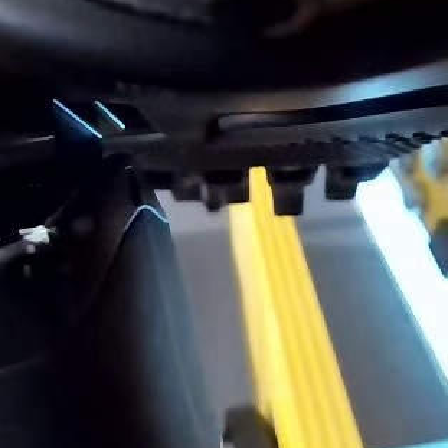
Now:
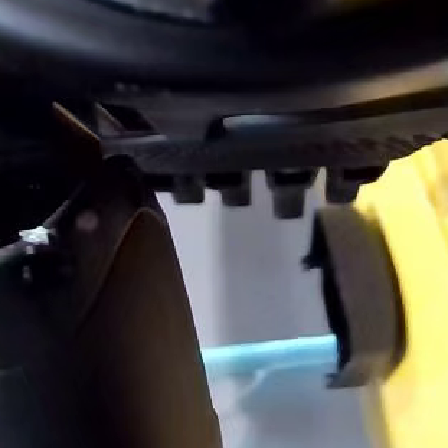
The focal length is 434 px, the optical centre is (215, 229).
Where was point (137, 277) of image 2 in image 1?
on the gripper
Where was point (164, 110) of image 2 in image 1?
on the gripper
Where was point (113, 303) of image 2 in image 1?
on the gripper
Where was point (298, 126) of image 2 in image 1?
on the gripper
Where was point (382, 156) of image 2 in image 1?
on the gripper
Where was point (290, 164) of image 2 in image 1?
on the gripper
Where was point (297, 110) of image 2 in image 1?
on the gripper
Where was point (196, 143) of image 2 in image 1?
on the gripper
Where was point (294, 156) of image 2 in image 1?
on the gripper
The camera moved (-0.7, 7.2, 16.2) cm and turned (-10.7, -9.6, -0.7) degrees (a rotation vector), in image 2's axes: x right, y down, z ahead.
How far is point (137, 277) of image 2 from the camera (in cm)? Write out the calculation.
In image 1: it moves with the camera, so can't triangulate
Estimated depth: about 7.0 cm
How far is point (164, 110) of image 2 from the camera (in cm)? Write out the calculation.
In image 1: it moves with the camera, so can't triangulate
Estimated depth: about 6.3 cm
